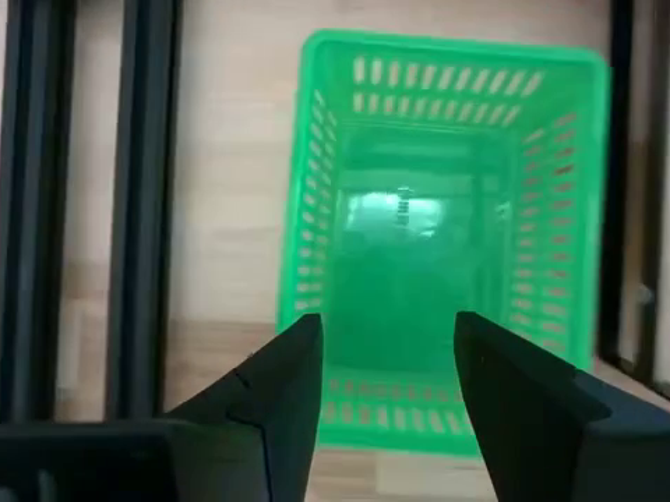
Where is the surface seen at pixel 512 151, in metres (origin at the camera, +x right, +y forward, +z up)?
(0.088, 0.222, 0.050)

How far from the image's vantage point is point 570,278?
172mm

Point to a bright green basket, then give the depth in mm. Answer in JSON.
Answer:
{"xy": [438, 209], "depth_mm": 224}

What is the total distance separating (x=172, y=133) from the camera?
23.0 cm

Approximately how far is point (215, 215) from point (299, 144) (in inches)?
3.14

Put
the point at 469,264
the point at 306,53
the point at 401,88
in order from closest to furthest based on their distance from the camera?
the point at 306,53 < the point at 401,88 < the point at 469,264

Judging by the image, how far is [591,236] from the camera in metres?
0.164

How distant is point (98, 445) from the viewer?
3.6cm

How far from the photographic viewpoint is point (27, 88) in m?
0.222

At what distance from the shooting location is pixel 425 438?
0.157m

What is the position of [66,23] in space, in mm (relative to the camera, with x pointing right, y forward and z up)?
(-134, 228, 114)

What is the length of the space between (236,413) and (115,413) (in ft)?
0.607

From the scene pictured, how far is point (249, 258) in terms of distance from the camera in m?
0.230

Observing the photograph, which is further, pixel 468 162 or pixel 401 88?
pixel 468 162

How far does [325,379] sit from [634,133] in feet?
0.583

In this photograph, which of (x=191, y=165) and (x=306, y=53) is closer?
(x=306, y=53)

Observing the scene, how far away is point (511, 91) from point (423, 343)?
122 millimetres

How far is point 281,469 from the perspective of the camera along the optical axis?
68mm
